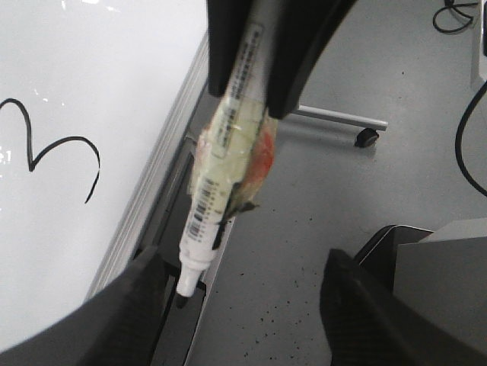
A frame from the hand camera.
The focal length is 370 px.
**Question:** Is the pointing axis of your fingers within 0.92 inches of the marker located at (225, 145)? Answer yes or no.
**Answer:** No

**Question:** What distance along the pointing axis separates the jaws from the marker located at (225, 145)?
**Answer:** 2.1 centimeters

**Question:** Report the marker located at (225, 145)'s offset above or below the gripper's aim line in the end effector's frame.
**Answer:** Up 3.5 centimeters

